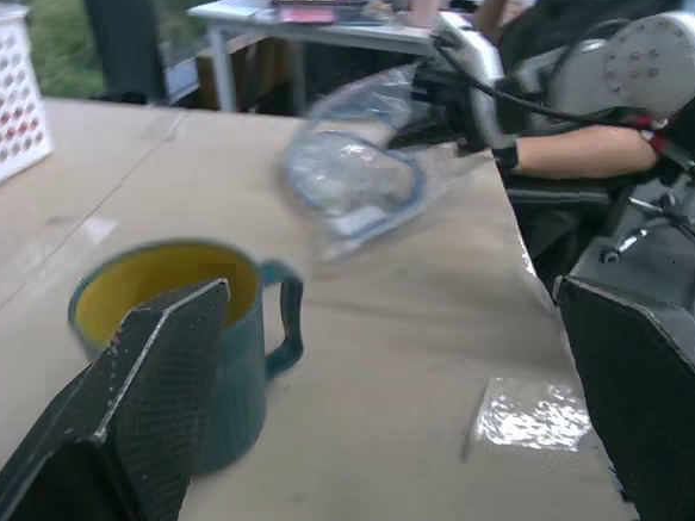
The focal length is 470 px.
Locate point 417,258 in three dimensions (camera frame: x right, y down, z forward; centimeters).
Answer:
(5.8, -0.2, 38.8)

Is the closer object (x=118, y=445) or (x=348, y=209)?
(x=118, y=445)

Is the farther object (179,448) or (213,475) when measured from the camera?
(213,475)

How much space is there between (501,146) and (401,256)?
0.121 meters

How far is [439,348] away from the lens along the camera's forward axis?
1.006 ft

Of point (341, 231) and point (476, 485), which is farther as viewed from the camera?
point (341, 231)

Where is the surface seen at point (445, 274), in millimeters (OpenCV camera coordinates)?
(77, 11, 372)

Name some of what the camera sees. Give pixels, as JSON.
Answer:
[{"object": "mug", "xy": [239, 389]}]

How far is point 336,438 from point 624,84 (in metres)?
0.290

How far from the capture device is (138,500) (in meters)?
0.061

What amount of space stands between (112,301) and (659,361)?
0.226 meters

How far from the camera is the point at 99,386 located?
0.061 meters

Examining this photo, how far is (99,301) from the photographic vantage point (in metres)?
0.219

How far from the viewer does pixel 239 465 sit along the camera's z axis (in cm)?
23.4

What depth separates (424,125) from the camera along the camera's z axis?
0.425m

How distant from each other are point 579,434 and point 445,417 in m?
0.075

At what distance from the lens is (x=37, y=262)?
370 millimetres

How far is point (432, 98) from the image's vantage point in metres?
0.414
